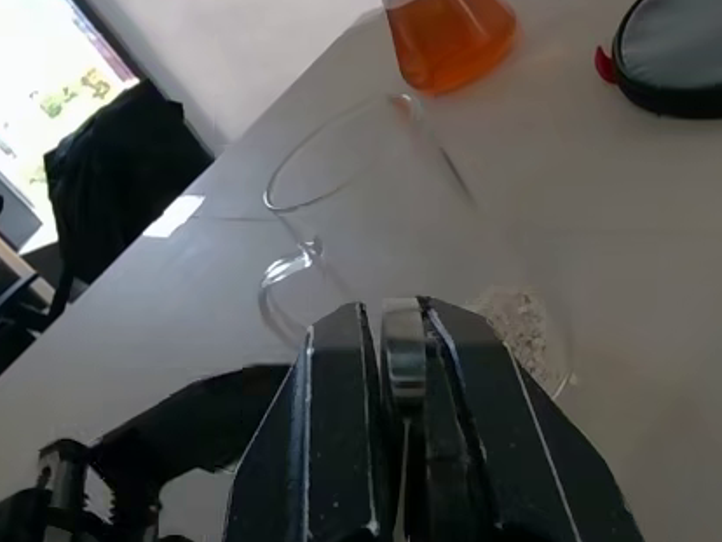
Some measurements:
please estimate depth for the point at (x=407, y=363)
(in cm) 7.8 cm.
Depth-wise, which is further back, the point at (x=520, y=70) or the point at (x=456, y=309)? The point at (x=520, y=70).
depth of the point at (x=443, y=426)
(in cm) 7.0 cm.
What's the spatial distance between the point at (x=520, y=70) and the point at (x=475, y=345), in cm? 45.8 cm.
